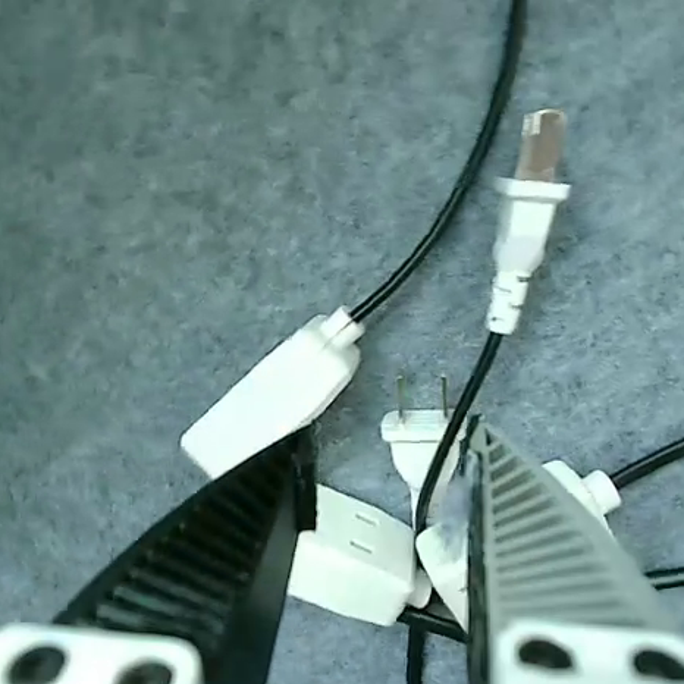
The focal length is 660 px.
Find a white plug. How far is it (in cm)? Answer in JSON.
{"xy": [306, 373], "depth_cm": 18.2}
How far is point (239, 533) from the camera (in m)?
0.103
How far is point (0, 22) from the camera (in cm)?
19.4
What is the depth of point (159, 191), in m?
0.200
